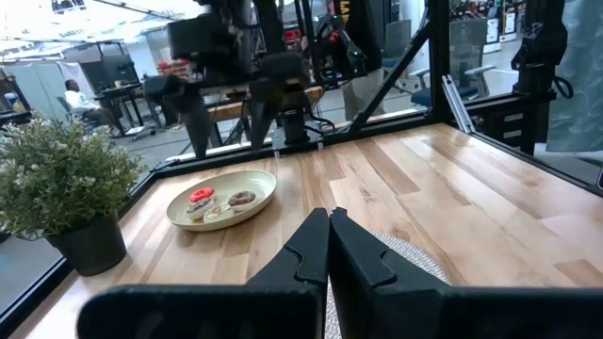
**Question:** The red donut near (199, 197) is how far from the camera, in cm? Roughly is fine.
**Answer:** Close to 57 centimeters.

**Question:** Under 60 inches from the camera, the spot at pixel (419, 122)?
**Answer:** yes

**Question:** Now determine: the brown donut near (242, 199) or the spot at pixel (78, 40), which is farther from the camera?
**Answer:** The spot at pixel (78, 40) lies farther out.

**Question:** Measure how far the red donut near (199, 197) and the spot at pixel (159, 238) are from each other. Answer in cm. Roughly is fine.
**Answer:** I'd say 10 centimeters.

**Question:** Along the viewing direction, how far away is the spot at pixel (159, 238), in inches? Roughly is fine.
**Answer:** About 20 inches from the camera.

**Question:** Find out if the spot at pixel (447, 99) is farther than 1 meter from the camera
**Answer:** no

